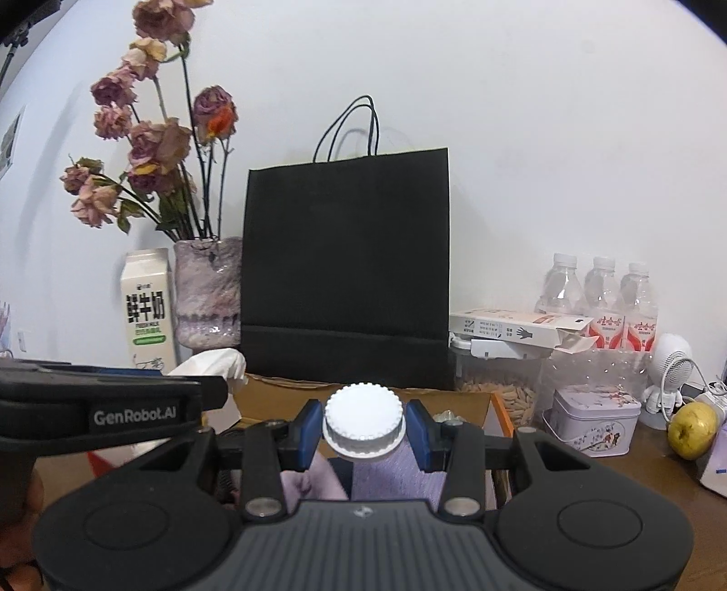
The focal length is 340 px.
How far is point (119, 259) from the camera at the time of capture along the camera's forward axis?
23.68 inches

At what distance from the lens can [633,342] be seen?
0.34 m

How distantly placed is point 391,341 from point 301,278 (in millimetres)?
124

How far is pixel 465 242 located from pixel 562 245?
141 millimetres

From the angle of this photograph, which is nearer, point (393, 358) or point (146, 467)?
point (146, 467)

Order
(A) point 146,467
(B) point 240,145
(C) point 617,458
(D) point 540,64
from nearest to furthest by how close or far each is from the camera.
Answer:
(A) point 146,467 → (C) point 617,458 → (D) point 540,64 → (B) point 240,145

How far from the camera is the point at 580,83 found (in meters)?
0.33

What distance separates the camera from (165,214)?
40.7cm

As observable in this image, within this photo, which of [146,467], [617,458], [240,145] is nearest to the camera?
[146,467]

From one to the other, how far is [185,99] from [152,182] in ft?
1.14

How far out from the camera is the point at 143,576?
0.03 meters

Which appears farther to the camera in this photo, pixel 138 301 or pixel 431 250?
pixel 138 301

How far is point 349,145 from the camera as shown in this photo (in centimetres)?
44.5

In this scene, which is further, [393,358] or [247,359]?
[247,359]

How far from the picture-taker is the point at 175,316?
0.42m

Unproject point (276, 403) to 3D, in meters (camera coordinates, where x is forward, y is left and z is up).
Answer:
(0.396, 0.108, -0.092)

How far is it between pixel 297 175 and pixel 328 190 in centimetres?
4.6

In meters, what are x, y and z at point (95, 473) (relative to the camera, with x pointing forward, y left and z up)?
(0.190, 0.220, -0.119)

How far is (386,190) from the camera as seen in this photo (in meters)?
0.34

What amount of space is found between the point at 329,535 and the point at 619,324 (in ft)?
1.50

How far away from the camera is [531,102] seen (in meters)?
0.36

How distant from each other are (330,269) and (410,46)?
15.30 inches

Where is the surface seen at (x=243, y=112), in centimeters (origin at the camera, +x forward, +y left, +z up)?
(47.2, 21.1, 37.3)
